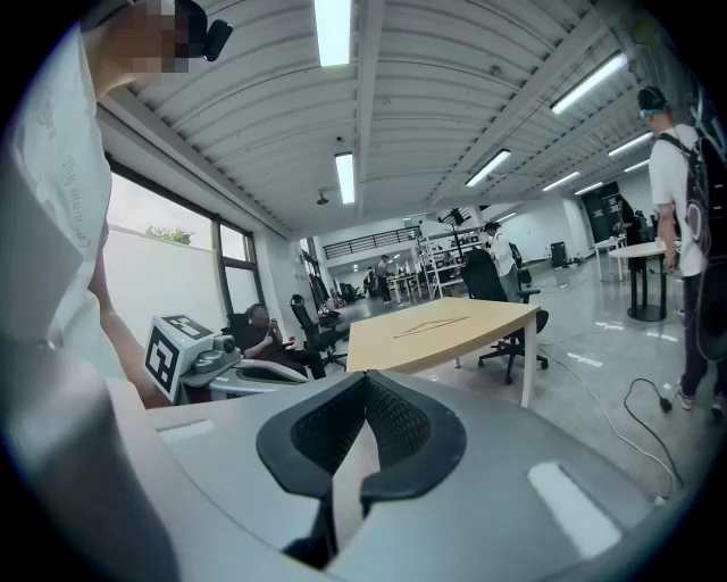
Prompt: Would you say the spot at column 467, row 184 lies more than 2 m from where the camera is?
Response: yes

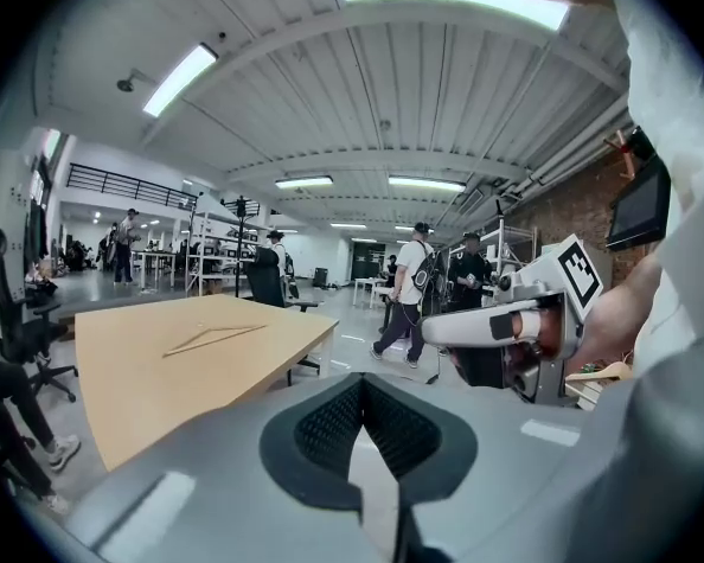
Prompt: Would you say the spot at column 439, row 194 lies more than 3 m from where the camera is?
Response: yes

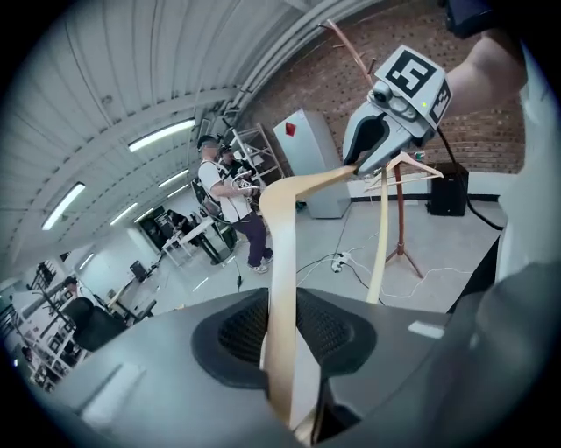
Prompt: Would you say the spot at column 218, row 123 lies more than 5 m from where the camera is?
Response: no

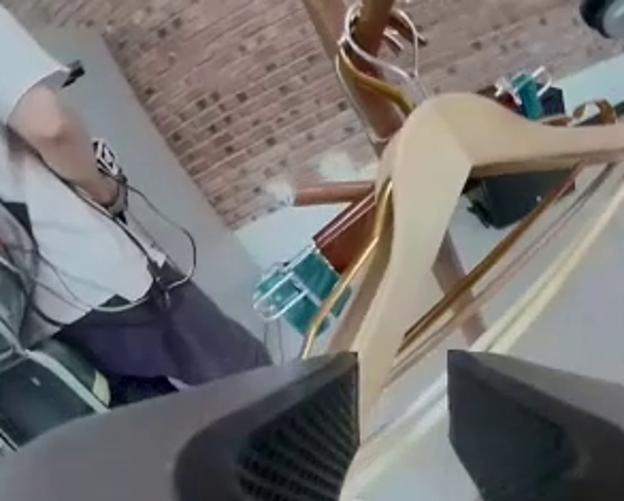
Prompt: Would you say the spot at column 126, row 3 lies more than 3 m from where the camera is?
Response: no

